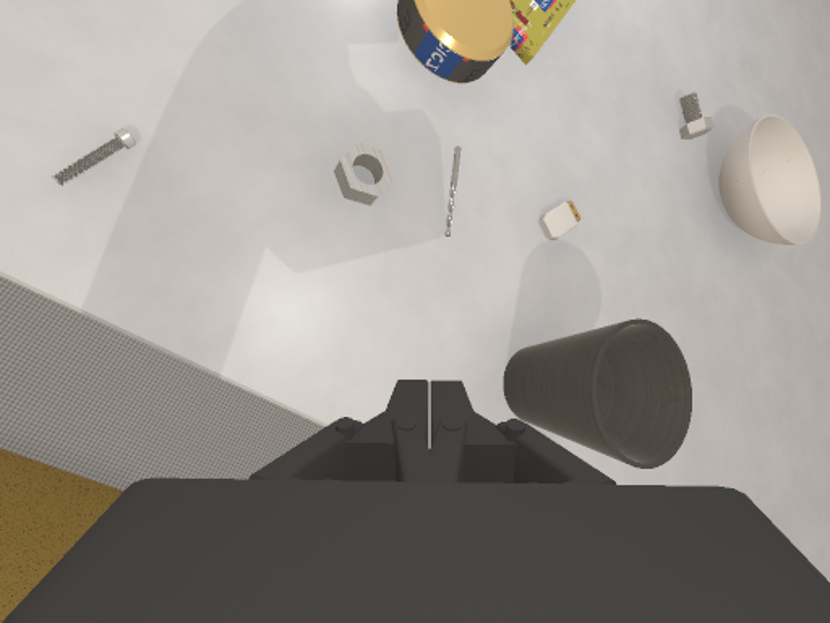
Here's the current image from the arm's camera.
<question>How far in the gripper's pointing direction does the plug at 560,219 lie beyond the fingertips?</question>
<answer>Still 23.6 centimeters.</answer>
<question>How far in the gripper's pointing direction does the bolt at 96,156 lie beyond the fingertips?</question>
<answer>Still 10.9 centimeters.</answer>
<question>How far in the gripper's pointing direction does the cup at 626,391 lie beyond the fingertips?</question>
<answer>Still 14.0 centimeters.</answer>
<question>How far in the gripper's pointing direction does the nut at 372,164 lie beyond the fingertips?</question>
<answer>Still 17.8 centimeters.</answer>
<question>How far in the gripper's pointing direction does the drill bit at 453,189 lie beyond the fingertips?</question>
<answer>Still 20.7 centimeters.</answer>
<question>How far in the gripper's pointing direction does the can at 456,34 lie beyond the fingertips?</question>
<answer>Still 21.9 centimeters.</answer>
